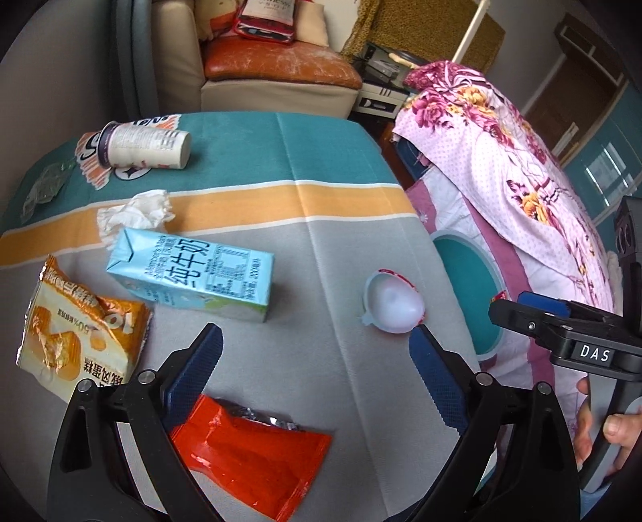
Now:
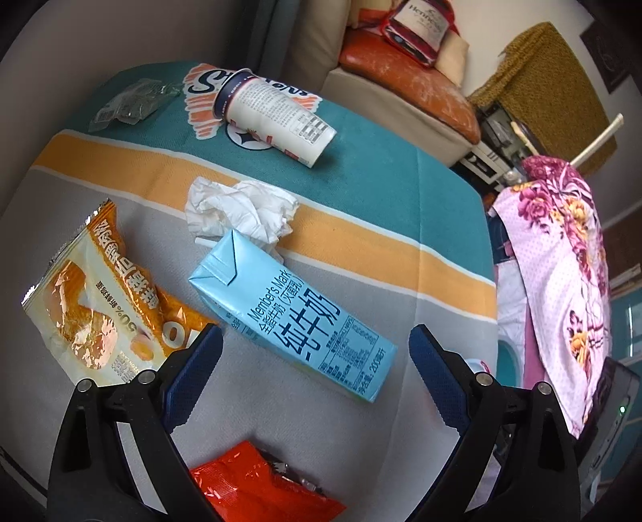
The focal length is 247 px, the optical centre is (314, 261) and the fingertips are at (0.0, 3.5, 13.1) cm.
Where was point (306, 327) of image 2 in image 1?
[185, 264]
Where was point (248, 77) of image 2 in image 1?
[113, 127]
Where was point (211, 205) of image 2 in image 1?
[112, 224]
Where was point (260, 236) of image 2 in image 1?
[146, 226]
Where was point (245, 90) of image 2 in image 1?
[114, 137]
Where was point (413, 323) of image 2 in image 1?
[311, 243]
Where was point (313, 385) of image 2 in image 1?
[231, 323]
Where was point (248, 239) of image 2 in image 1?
[140, 231]
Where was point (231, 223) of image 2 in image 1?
[126, 227]
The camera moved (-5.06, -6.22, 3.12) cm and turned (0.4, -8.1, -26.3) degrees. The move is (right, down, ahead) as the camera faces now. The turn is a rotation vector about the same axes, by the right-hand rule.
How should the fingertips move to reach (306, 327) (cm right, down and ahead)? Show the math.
In image 1: (185, 264)
Lens distortion: too large to triangulate
Depth ≈ 12.0 cm
Right of the camera = (x - centre x) × depth / focal length = (306 - 314) × 12.0 / 247 = -0.4 cm
Down from the camera = (y - centre y) × depth / focal length = (327 - 261) × 12.0 / 247 = 3.2 cm
From the fingertips = (right, down, depth) - fingertips = (-0.4, 3.2, 12.0) - (0.0, 3.5, 13.1) = (-0.4, -0.3, -1.1) cm
Would the fingertips close on that exact spot? yes
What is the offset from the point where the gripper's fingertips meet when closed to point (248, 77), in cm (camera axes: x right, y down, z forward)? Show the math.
In image 1: (113, 127)
Lens distortion: too large to triangulate
Depth ≈ 16.8 cm
Right of the camera ≈ -5.8 cm
Down from the camera ≈ -16.2 cm
From the fingertips = (right, down, depth) - fingertips = (-5.8, -16.2, 16.8) - (0.0, 3.5, 13.1) = (-5.8, -19.7, 3.7) cm
Would the fingertips close on that exact spot? no
